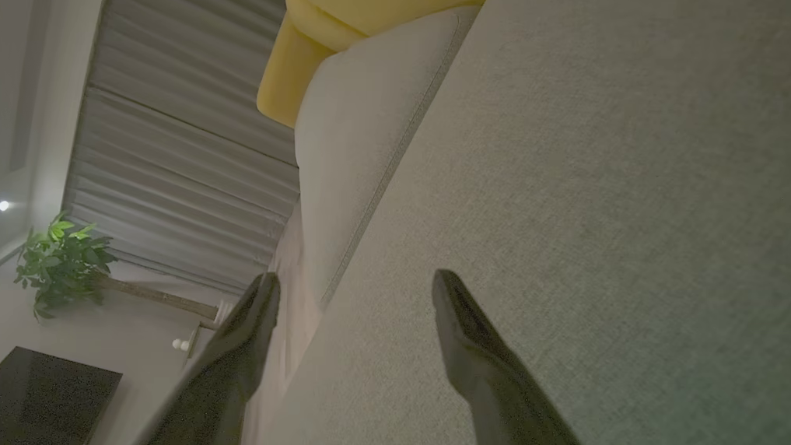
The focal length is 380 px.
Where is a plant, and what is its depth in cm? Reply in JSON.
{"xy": [59, 261], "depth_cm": 307.9}
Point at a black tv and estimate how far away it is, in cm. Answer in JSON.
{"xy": [7, 424], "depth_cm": 212.9}
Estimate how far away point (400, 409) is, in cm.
23.5
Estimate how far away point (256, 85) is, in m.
3.476
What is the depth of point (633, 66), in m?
0.169
